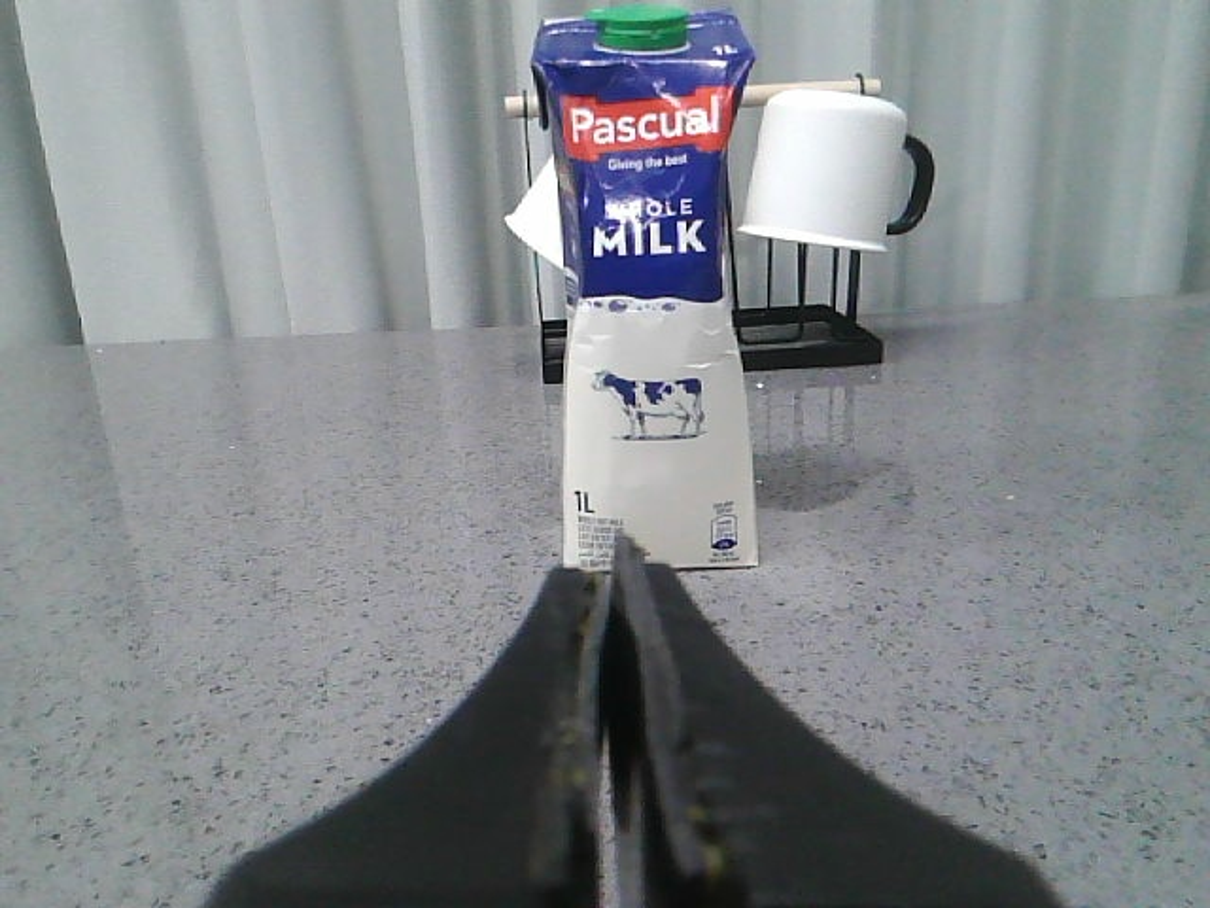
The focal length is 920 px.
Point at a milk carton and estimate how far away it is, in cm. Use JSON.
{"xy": [639, 84], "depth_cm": 29.7}
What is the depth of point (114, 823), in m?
0.241
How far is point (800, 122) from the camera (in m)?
0.546
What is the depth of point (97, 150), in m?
0.732
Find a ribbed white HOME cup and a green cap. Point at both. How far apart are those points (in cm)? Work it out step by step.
Ribbed white HOME cup: at (829, 146), depth ≈ 54.3 cm
Green cap: at (645, 33), depth ≈ 30.1 cm
Offset across the image ≈ 12.1 cm
Depth offset = 54.3 − 30.1 = 24.2 cm
Straight-line distance = √(offset across the image² + depth offset²) = √(12.1² + 24.2²) = 27.1 cm
